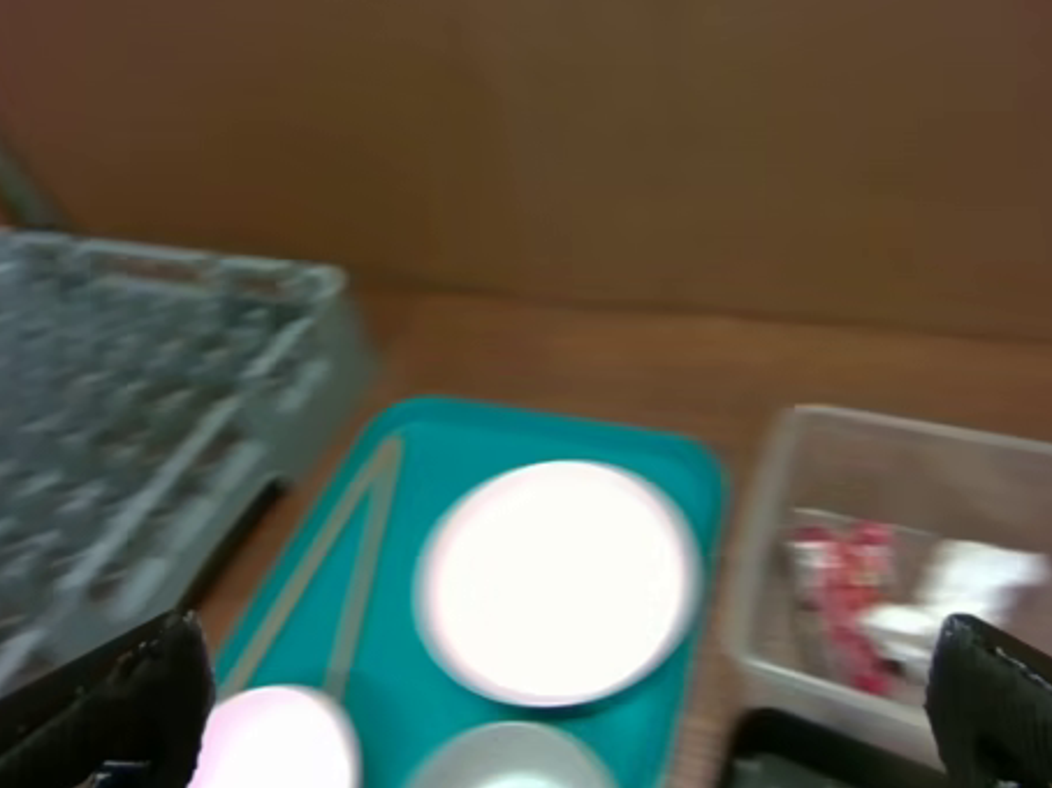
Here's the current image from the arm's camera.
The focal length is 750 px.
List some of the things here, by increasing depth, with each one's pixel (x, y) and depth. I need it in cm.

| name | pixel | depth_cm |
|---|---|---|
| red and white packet | [839, 578] | 47.6 |
| white round plate | [550, 582] | 52.2 |

